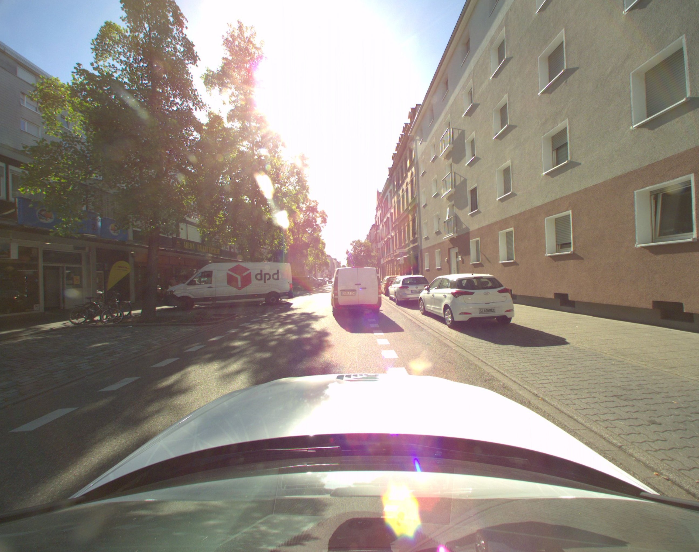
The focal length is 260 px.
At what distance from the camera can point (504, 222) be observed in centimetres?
1162

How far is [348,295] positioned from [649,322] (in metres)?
7.99

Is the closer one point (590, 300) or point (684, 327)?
point (684, 327)

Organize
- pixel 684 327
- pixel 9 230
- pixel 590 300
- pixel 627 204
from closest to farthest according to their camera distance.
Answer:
1. pixel 684 327
2. pixel 627 204
3. pixel 590 300
4. pixel 9 230

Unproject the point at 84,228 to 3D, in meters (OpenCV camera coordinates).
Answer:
(-9.78, -1.63, 9.48)

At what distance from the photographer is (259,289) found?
1519 centimetres

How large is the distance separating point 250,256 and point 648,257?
20434 mm

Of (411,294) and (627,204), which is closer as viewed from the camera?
(627,204)

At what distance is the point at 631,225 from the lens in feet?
21.1

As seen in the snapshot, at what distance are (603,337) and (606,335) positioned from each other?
0.08 meters

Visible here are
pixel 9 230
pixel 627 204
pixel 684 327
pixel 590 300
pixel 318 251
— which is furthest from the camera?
pixel 318 251

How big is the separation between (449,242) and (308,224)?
32116 mm

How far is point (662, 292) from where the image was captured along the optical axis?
5836mm

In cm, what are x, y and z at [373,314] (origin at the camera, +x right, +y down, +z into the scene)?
(75, 154, 1010)

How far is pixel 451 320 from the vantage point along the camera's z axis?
719 cm

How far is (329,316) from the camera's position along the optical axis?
382 inches

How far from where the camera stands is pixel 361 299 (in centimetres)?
965

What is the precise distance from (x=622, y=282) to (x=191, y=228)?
28.1 metres

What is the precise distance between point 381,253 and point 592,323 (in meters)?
48.7

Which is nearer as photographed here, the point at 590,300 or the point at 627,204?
the point at 627,204

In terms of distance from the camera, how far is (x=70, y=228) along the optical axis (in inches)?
444

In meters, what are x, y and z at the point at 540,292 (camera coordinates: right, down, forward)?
(6.83, 0.66, 9.61)

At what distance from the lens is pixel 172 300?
13.5 metres
